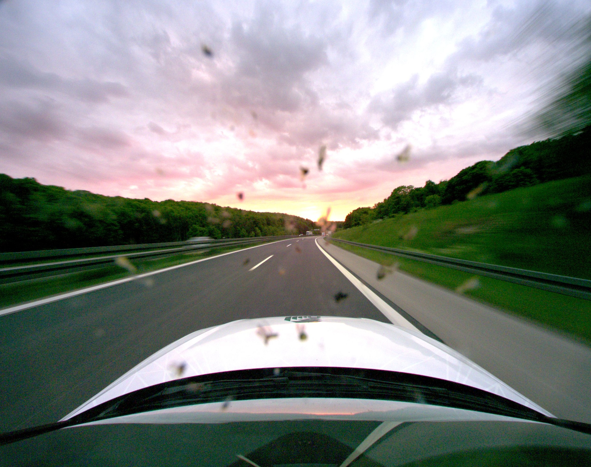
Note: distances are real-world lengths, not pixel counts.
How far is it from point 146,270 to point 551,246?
14.9 metres

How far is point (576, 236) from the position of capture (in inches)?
269

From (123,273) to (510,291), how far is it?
12363mm

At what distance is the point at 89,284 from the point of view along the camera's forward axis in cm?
700

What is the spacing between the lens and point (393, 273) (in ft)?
26.3

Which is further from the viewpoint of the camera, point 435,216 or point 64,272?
point 435,216

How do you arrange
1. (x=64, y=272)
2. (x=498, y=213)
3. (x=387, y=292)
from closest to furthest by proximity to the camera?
1. (x=387, y=292)
2. (x=64, y=272)
3. (x=498, y=213)

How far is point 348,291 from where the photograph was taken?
19.5 ft

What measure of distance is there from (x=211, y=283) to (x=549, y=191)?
1573 cm

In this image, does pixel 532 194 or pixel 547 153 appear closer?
pixel 547 153

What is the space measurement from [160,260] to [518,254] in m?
16.5

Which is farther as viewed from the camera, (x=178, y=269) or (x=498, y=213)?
(x=498, y=213)

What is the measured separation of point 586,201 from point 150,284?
1403cm

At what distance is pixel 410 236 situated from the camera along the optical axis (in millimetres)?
15906

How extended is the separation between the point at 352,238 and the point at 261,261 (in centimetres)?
2395

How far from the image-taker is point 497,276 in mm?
4806

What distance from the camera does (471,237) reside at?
10.8 metres

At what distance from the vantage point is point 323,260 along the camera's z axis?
41.4ft

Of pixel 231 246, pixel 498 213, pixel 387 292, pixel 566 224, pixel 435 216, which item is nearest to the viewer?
pixel 387 292

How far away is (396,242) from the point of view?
57.7ft

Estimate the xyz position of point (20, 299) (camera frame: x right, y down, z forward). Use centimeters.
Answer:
(-671, 160, 531)

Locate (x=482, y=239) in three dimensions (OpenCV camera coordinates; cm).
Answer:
(801, 34, 970)

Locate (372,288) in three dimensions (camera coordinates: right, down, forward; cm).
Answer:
(200, 153, 611)
